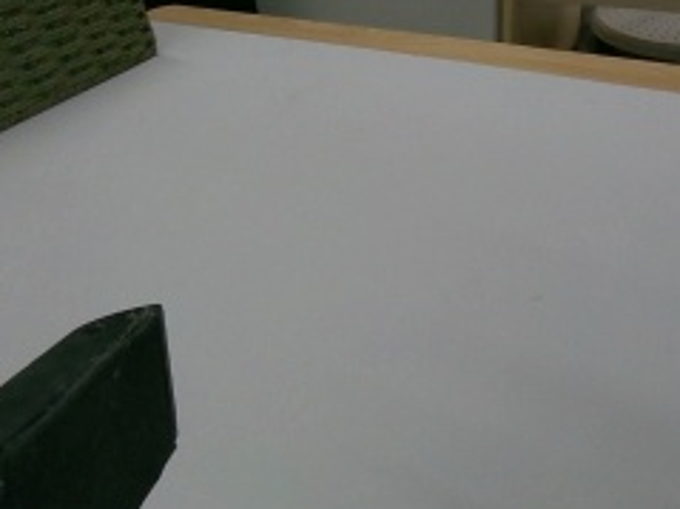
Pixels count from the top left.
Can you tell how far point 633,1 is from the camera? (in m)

1.298 m.

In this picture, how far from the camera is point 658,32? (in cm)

168.3 cm.

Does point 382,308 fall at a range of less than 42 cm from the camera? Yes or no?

Yes.

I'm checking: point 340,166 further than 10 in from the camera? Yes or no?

Yes.

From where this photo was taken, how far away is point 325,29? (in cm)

61.2 cm.

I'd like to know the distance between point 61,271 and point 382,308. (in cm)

16.9 cm.

